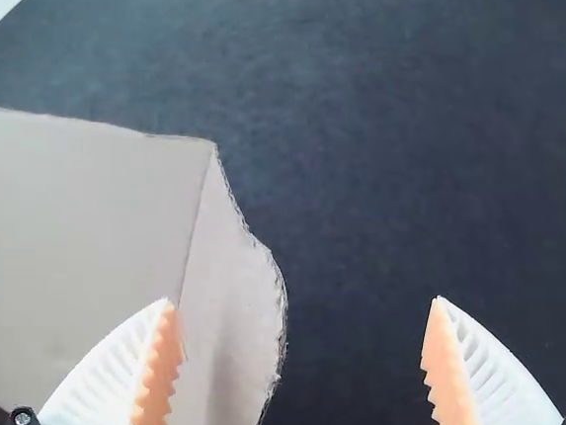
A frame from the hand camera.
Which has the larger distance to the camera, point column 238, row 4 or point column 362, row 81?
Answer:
point column 238, row 4
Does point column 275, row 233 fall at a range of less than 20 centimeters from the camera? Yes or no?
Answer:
no
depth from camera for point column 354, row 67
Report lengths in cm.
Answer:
44.9
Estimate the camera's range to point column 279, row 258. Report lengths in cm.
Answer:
34.3
